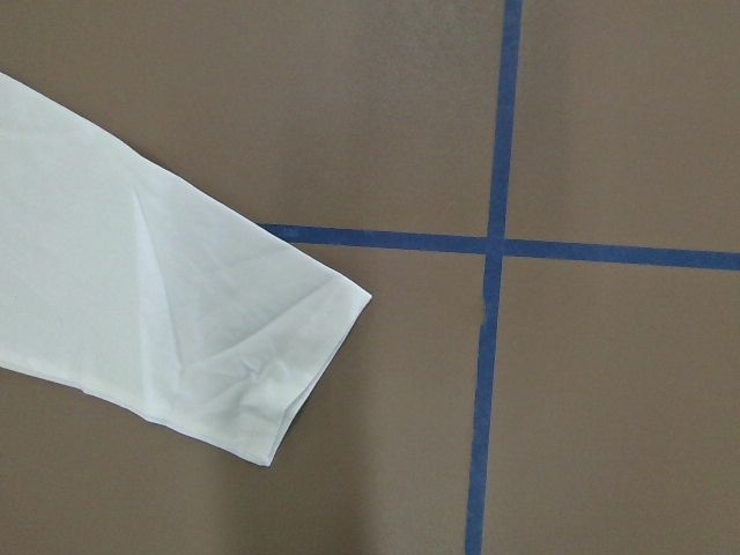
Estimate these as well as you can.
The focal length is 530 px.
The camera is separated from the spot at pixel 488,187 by 310 millimetres.
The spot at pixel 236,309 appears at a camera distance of 319 millimetres.
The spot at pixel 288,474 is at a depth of 323 millimetres.
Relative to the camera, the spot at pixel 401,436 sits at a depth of 318 millimetres.
